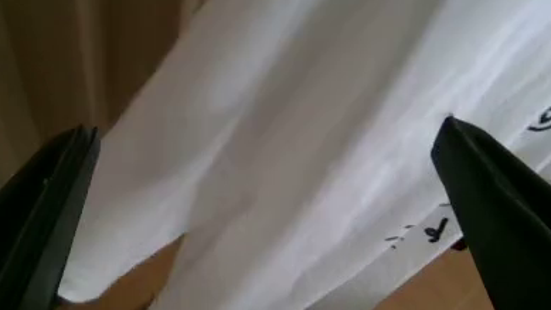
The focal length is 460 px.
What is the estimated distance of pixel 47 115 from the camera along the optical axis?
2.620 ft

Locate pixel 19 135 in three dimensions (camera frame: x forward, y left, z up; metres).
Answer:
(0.759, 0.444, 0.035)

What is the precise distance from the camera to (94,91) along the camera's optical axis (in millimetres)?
800

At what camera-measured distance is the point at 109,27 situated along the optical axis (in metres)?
0.740

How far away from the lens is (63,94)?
2.501 feet

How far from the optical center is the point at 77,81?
2.474 feet

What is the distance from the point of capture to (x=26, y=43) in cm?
63.9

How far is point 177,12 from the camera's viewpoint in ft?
2.699

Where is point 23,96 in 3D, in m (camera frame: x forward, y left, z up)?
(0.719, 0.413, 0.096)

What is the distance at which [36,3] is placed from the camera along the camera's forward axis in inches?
23.27

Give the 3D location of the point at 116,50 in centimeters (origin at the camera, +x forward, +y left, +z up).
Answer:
(80.2, 28.4, 18.7)

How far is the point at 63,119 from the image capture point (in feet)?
2.692
